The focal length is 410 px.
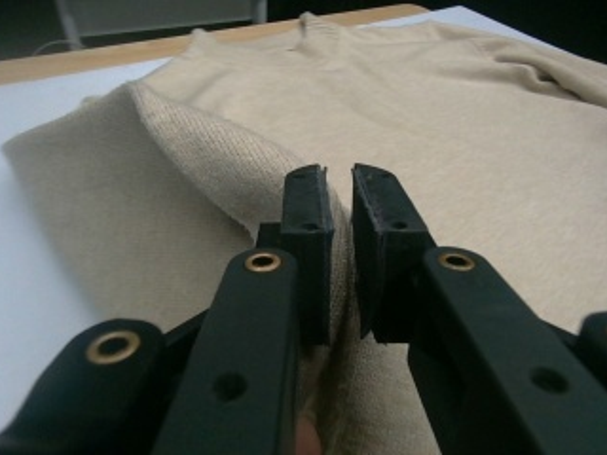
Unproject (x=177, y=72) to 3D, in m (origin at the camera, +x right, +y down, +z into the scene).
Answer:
(-0.115, -0.141, 0.379)

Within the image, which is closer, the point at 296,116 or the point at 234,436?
the point at 234,436

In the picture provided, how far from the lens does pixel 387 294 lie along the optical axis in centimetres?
8.7

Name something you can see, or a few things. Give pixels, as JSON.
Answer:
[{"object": "knit", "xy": [226, 171]}]

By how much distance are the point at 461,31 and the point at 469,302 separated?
21.06 inches

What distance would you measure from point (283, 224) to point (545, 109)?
1.365 ft

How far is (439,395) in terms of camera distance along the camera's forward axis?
0.242 ft

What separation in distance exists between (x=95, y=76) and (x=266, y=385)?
41.0 cm

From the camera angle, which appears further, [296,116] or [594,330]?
[296,116]

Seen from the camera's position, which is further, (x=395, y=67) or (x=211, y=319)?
(x=395, y=67)

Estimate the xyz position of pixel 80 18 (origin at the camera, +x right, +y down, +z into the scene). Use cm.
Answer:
(-77.9, -73.4, 145.3)

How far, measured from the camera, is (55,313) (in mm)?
203

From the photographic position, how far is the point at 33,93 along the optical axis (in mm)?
350

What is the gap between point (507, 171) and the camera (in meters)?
0.32

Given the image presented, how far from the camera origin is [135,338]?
0.06 meters

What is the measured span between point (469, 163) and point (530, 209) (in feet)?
0.20

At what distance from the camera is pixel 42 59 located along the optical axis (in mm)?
436

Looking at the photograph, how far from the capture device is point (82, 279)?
0.677ft
